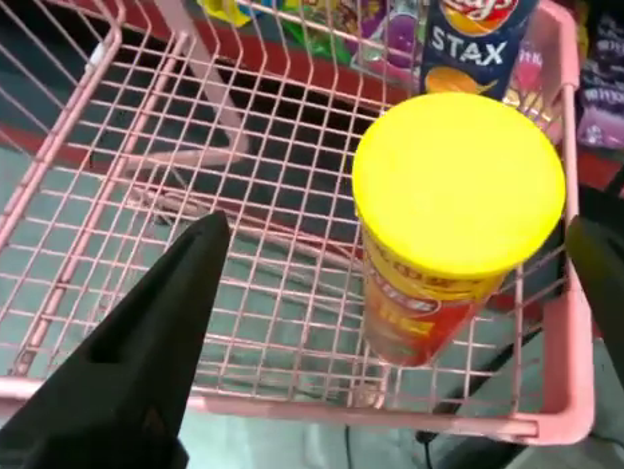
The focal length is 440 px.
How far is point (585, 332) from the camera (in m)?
0.23
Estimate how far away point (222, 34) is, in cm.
54.4
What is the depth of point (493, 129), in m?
0.15
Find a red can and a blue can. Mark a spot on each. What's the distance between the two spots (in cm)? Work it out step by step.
Red can: at (455, 201), depth ≈ 14.2 cm
Blue can: at (477, 39), depth ≈ 27.2 cm
Difference across the image ≈ 12.3 cm
Depth difference = 27.2 − 14.2 = 13.0 cm
Total distance = √(difference across the image² + depth difference²) = √(12.3² + 13.0²) = 17.9 cm
